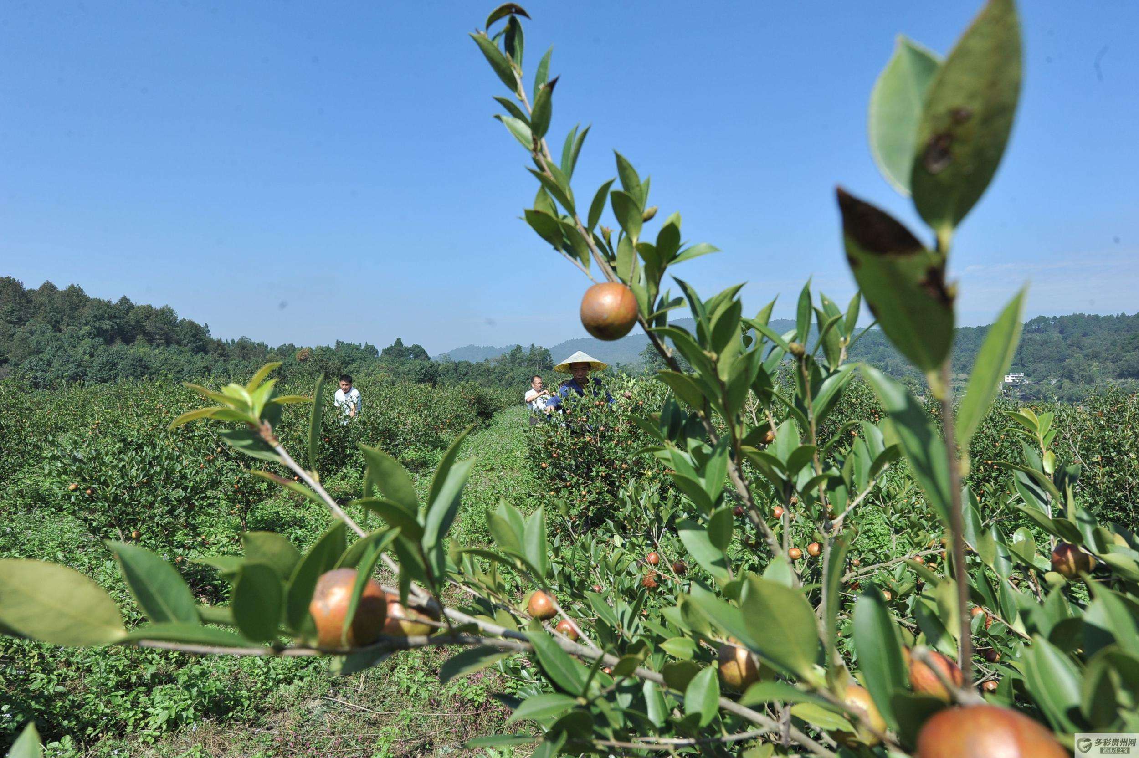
Input: Grasp planning: width of the diseased leaf with brown spot @ (899, 281)? Answer in meters.
Output: Something like 0.025 m.
Input: how wide the ripe brown fruit @ (338, 606) is? Answer in meters.
Output: Somewhere near 0.031 m.
Input: Work out how far the diseased leaf with brown spot @ (899, 281) is from the camera's viewpoint. Answer in meters.
Output: That's 0.210 m.
